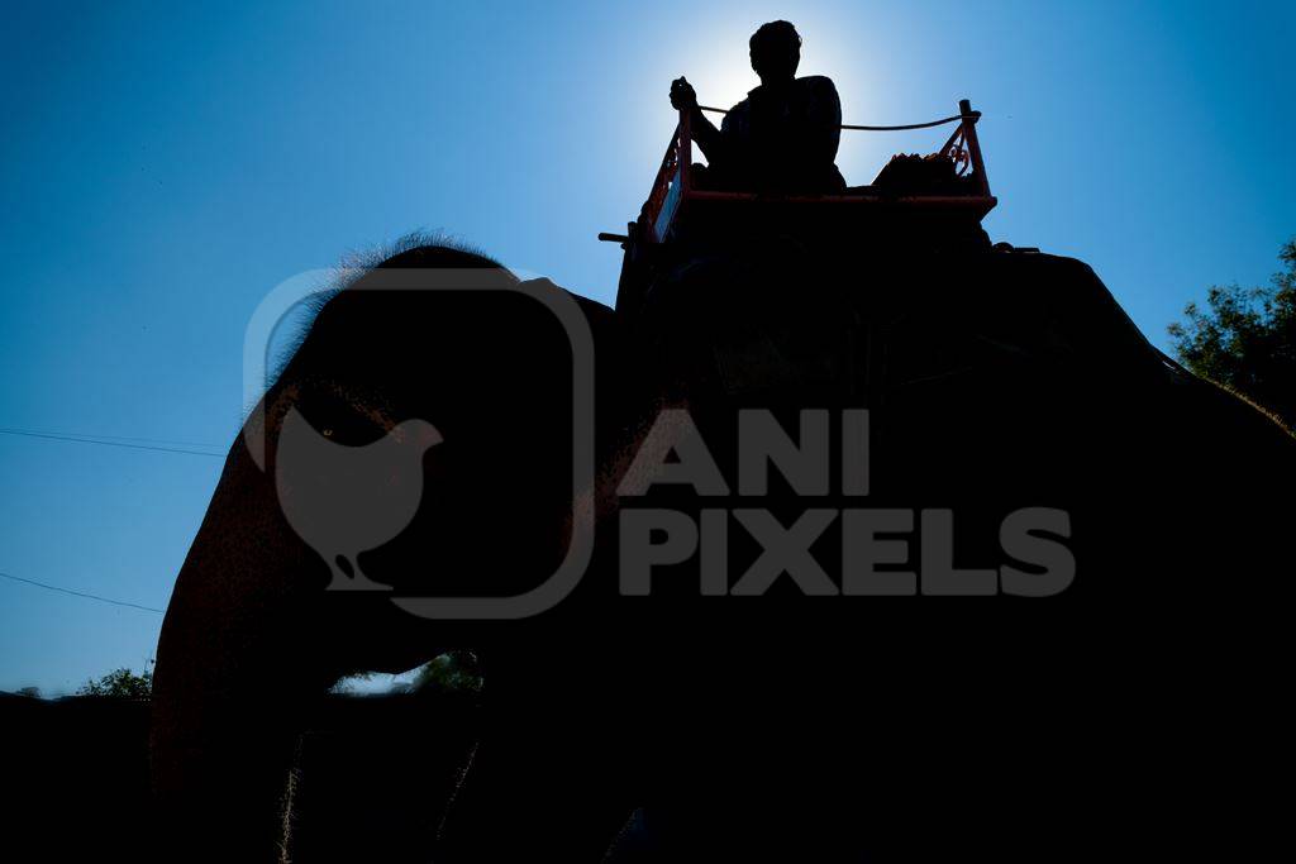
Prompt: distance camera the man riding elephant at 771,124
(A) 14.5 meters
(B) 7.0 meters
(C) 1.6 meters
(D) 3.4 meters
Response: D

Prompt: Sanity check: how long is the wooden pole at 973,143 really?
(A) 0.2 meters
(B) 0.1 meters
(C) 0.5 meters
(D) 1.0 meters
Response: C

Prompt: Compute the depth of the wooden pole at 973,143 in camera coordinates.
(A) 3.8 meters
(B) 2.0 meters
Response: A

